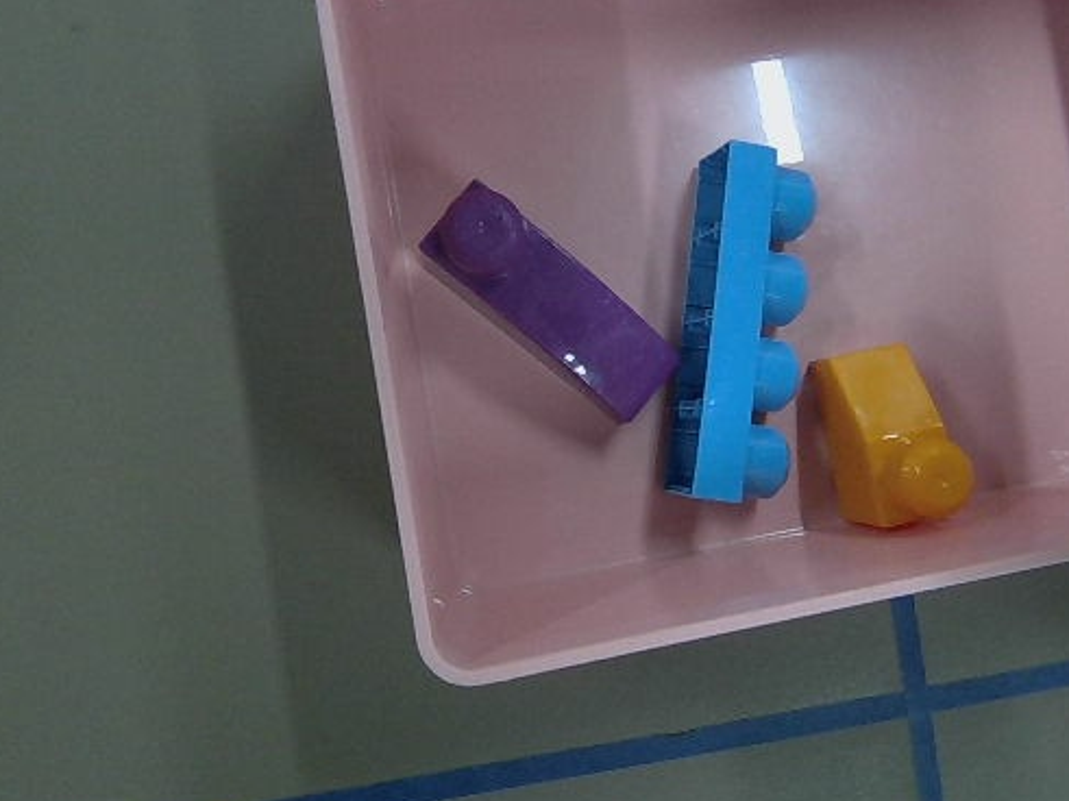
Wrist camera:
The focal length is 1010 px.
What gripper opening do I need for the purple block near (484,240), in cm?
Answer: around 3.1 centimeters
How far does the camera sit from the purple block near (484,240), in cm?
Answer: around 32.4 centimeters
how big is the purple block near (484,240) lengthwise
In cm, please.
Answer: around 9.8 centimeters
